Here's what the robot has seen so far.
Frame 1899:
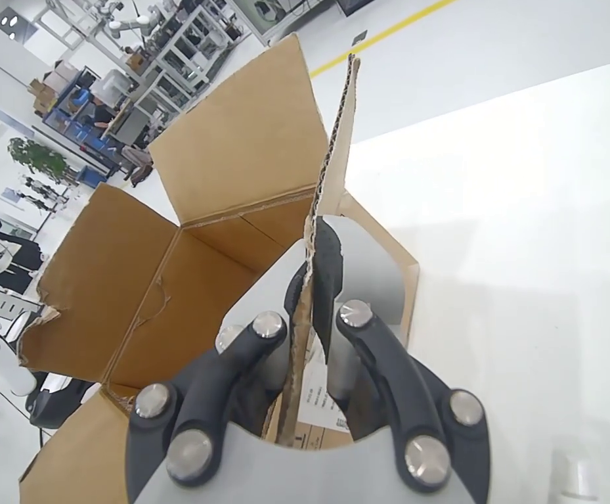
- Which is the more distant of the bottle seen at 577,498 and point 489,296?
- Point 489,296
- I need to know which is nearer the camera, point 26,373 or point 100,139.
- Point 26,373
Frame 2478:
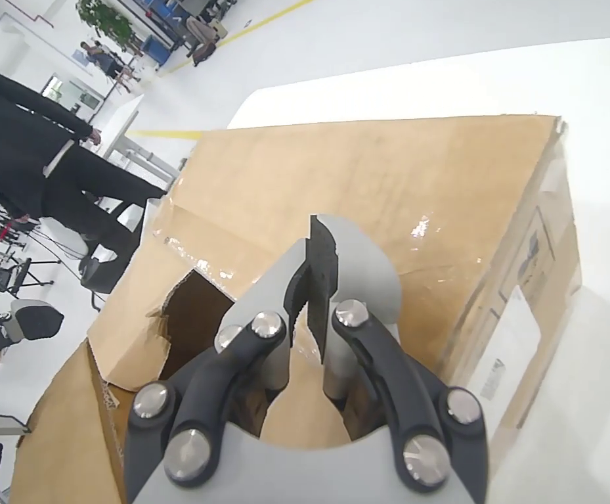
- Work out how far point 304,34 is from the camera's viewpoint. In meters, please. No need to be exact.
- 2.1 metres
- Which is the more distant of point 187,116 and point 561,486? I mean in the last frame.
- Point 187,116
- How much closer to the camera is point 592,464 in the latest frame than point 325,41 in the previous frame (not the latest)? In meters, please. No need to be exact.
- 2.3 metres
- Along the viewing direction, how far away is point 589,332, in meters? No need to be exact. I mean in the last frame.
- 0.2 metres
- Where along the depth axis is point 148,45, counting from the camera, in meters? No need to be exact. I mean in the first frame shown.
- 4.2 metres
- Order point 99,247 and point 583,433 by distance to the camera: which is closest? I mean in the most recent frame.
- Point 583,433
